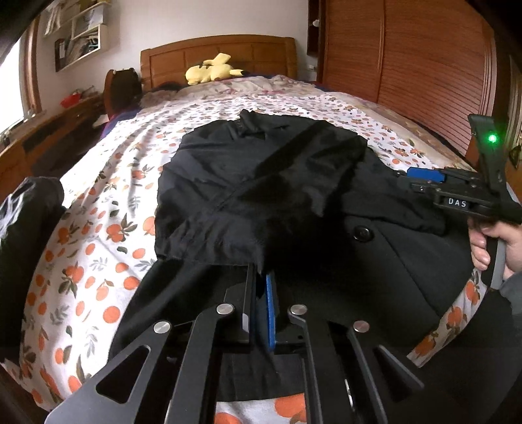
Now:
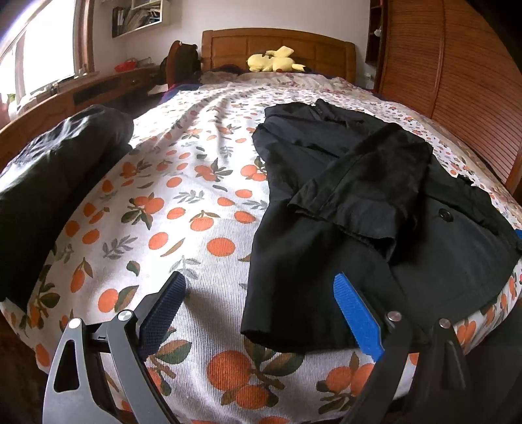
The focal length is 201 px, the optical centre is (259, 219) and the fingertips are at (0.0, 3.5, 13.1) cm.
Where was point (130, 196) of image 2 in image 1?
[62, 267]
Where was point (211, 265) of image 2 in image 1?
[105, 331]
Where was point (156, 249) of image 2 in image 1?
[79, 315]
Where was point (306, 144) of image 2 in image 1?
[203, 181]
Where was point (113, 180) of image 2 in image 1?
[52, 249]
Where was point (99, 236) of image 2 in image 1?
[47, 308]
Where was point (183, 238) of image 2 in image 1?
[92, 307]
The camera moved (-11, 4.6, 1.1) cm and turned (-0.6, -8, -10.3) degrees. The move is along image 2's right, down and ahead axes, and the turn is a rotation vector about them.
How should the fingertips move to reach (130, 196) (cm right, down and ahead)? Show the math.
Match in image 1: (62, 267)
Lens distortion: too large to triangulate
Depth ~ 21.1 cm
Right of the camera ~ -16.0 cm
Down from the camera ~ -2.9 cm
From the fingertips = (right, down, depth) - fingertips = (-16.0, -2.9, 21.1) - (0.0, 3.5, 13.1) = (-16.0, -6.4, 8.0) cm
Between the fingers? no
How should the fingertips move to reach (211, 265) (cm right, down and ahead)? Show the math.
Match in image 1: (105, 331)
Lens distortion: too large to triangulate
Depth ~ 13.8 cm
Right of the camera ~ -3.4 cm
Down from the camera ~ 3.3 cm
From the fingertips = (right, down, depth) - fingertips = (-3.4, 3.3, 13.8) - (0.0, 3.5, 13.1) = (-3.4, -0.2, 0.7) cm
Between the fingers? maybe
